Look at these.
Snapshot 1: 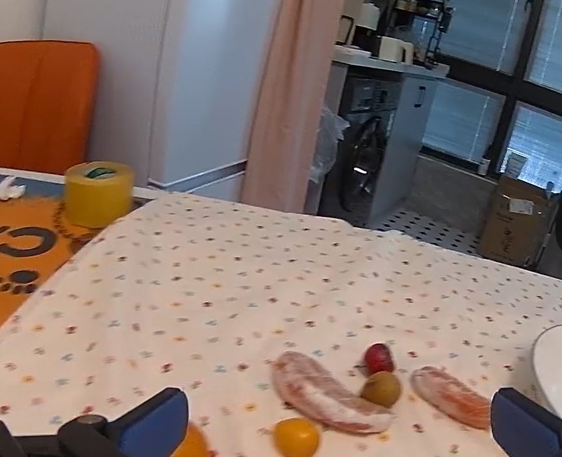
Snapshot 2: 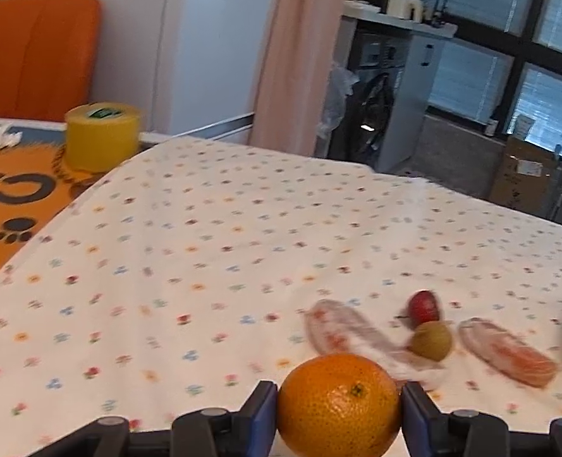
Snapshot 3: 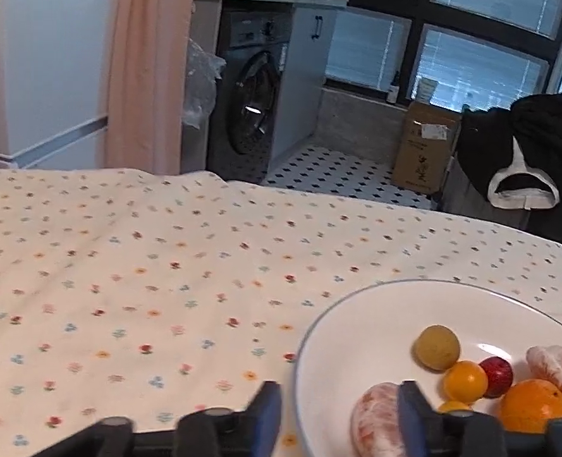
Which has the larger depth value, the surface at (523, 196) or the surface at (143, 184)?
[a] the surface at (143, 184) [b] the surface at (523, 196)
[b] the surface at (523, 196)
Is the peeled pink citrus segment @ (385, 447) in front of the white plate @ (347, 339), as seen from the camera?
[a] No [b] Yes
[b] Yes
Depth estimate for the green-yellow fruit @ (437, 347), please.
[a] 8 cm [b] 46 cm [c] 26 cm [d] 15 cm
[c] 26 cm
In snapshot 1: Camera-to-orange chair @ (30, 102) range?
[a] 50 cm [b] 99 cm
[b] 99 cm
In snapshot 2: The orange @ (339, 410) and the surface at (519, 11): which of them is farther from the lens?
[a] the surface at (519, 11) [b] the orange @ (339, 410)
[a] the surface at (519, 11)
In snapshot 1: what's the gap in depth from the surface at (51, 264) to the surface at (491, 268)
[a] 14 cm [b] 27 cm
[a] 14 cm
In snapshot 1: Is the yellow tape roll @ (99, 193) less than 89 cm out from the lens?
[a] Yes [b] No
[a] Yes
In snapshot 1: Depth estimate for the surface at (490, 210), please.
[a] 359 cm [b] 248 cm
[b] 248 cm
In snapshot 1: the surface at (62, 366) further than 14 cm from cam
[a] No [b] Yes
[b] Yes
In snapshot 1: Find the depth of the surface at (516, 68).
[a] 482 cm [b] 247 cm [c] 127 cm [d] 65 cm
[b] 247 cm
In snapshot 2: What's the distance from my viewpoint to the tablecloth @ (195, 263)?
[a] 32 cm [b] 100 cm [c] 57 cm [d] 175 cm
[a] 32 cm
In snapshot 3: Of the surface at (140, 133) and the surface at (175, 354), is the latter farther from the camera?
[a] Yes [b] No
[b] No
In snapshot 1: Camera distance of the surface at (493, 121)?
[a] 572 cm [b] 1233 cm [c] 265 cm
[c] 265 cm
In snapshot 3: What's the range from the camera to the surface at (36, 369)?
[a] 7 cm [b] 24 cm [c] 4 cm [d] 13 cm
[b] 24 cm
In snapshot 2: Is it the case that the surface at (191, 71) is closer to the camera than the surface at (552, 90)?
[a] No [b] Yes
[b] Yes
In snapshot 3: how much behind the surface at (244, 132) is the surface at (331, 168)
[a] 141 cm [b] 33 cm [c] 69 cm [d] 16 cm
[c] 69 cm
